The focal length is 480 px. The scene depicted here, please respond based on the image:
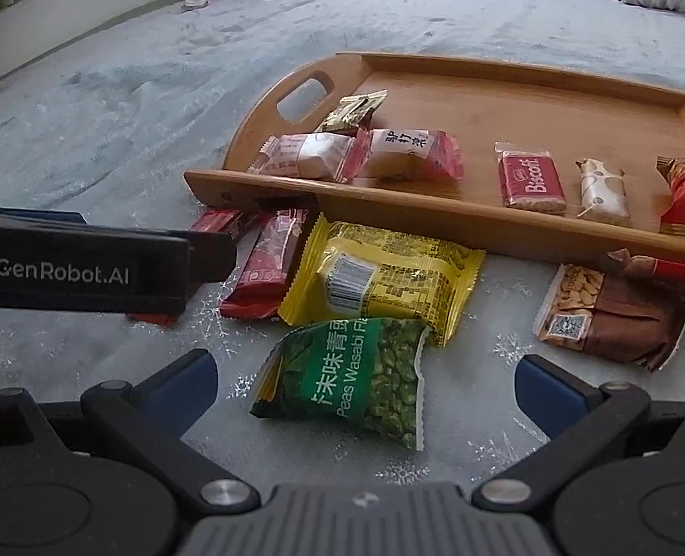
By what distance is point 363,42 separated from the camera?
497 millimetres

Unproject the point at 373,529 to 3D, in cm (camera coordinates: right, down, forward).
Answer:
(0.3, 3.1, 5.2)

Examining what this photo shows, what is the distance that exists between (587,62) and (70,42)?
1.096 meters

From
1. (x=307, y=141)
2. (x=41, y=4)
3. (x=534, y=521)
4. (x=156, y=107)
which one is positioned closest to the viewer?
(x=534, y=521)

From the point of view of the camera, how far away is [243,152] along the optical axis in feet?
0.991

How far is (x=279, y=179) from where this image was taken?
0.886 ft

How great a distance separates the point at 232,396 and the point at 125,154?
10.16 inches

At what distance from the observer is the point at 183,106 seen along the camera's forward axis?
1.322 ft

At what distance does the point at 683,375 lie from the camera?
16.4 centimetres

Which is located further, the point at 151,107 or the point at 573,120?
the point at 151,107

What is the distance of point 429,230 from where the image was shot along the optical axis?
0.787 ft

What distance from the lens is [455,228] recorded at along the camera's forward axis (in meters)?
0.234

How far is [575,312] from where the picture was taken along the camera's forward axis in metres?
0.194

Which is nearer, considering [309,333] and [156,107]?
[309,333]

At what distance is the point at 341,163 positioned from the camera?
0.291 m

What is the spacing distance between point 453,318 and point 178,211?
193mm

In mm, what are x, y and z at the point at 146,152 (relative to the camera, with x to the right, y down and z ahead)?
(-156, -97, 351)

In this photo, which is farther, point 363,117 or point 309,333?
point 363,117

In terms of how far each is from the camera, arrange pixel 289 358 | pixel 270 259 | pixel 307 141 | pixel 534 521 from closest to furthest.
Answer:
pixel 534 521, pixel 289 358, pixel 270 259, pixel 307 141

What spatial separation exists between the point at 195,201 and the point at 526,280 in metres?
0.208

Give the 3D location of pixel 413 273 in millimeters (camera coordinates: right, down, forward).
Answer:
(31, -2, 209)

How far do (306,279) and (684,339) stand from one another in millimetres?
177

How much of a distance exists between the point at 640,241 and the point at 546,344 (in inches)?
2.83
